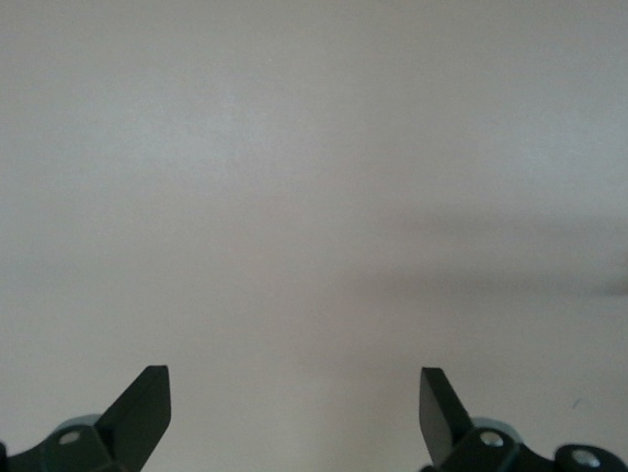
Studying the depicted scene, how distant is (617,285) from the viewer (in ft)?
1.97

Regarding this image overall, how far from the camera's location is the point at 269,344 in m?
0.64

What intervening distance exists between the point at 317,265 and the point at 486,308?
255 mm

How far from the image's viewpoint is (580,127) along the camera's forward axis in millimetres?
572

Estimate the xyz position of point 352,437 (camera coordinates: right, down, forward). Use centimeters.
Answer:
(6.0, 31.2, 65.9)

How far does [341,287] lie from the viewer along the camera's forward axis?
62.5cm

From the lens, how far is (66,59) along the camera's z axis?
1.968ft

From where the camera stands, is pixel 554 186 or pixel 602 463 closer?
pixel 602 463

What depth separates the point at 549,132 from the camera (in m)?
0.57

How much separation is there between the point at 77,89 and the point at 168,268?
0.29 meters

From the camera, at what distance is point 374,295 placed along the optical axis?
24.56 inches

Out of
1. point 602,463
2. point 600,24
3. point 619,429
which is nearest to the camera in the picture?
point 602,463

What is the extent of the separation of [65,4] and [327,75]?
0.38m

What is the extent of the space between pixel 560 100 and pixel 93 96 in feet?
2.14

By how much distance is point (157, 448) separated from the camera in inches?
26.89

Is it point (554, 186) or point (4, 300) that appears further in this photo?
point (4, 300)

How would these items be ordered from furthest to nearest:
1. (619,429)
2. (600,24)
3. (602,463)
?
1. (619,429)
2. (600,24)
3. (602,463)

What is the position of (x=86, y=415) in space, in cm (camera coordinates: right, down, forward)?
(-36.3, 28.5, 68.0)

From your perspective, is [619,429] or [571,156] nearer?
[571,156]

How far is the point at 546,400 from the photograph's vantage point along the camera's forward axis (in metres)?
0.63

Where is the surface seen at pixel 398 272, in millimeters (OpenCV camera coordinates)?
(123, 53, 617)

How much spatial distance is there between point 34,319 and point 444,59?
28.30 inches

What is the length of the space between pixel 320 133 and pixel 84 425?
1.720 ft
